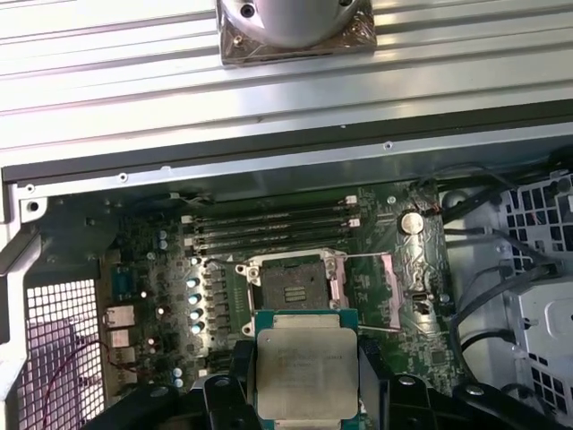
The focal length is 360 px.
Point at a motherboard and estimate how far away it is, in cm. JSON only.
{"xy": [203, 264], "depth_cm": 32.6}
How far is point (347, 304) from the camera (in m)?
0.309
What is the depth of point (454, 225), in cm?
34.2
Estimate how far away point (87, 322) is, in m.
0.276
